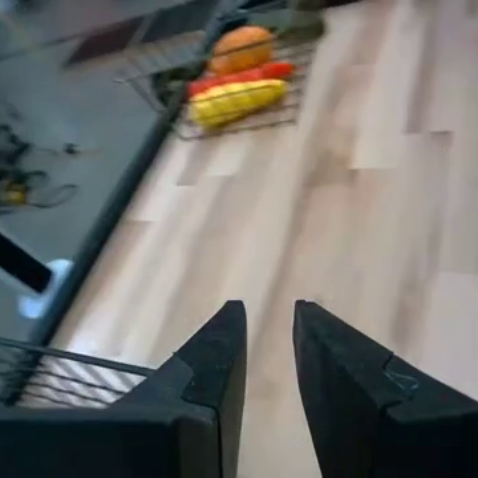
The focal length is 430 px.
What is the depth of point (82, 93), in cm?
310.7
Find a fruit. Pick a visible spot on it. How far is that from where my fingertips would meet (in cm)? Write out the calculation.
Where the fingertips would meet: pixel (270, 318), depth ≈ 11.0 cm
Fruit: pixel (243, 48), depth ≈ 56.1 cm
Ahead = object depth - fingertip depth = 56.1 - 11.0 = 45.1 cm
Right of the fingertips ≈ 0.7 cm
Down from the fingertips ≈ -27.4 cm
Distance = √(ahead² + right² + down²) = √(45.1² + 0.7² + (-27.4)²) = 52.8 cm
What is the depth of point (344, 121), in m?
0.471
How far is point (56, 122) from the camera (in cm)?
300.5
